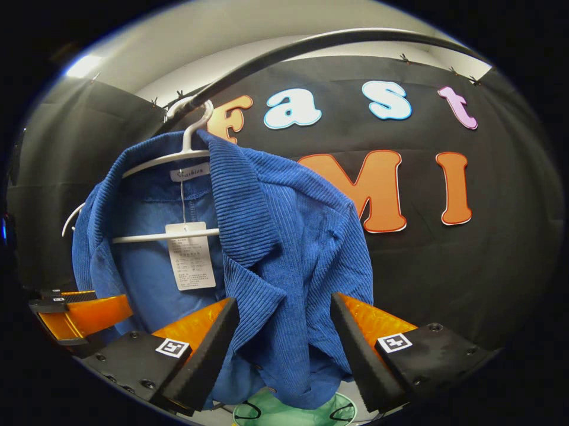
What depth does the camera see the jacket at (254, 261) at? Roughly 17.5 centimeters
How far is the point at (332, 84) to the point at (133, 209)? Roughly 86.5 centimeters
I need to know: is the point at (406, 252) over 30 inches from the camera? No
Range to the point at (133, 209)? Roughly 18.2 centimeters
